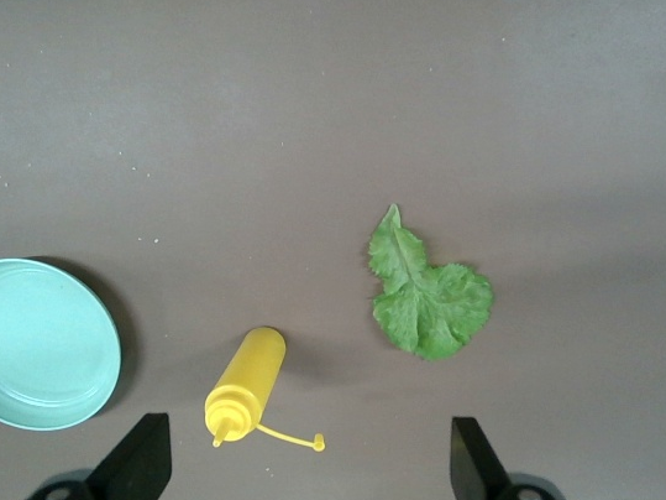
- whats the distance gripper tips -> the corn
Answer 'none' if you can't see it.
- none
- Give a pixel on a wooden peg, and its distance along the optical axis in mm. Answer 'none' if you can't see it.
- none
